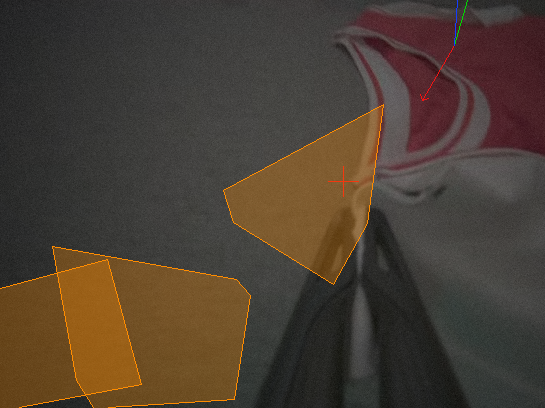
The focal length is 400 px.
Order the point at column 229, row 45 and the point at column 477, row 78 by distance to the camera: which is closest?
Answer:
the point at column 477, row 78
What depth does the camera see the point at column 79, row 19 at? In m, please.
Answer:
0.31 m
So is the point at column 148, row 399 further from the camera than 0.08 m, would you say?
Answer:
yes
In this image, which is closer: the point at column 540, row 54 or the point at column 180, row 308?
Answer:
the point at column 180, row 308
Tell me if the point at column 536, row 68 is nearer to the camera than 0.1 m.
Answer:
no
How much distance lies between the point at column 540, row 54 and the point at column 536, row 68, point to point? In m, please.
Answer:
0.02 m
